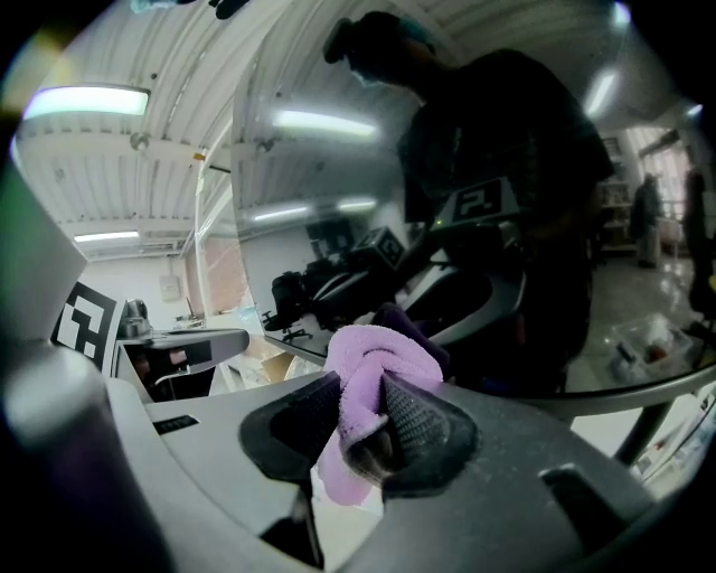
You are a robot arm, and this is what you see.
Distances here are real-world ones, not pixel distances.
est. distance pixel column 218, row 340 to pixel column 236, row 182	29.2 cm.
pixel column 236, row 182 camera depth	24.9 cm.
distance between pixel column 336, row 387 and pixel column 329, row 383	0.9 cm.
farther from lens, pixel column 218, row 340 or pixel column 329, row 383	Pixel column 218, row 340.
